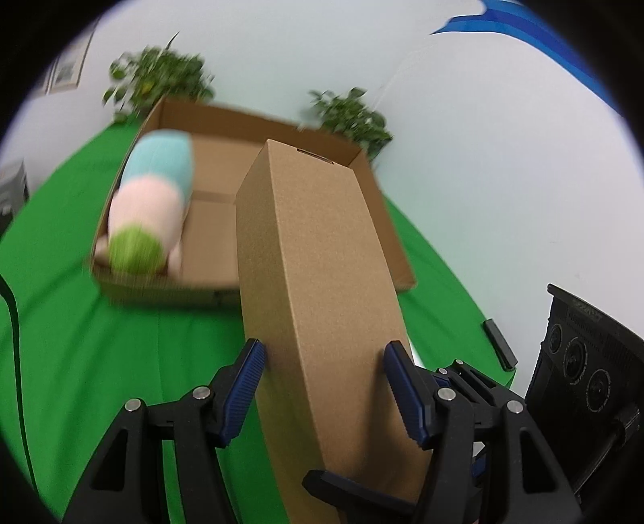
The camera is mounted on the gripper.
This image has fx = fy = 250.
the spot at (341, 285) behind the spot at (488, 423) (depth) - 3 inches.
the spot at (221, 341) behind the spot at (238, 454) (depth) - 3 inches.
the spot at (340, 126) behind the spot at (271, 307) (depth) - 31 inches.
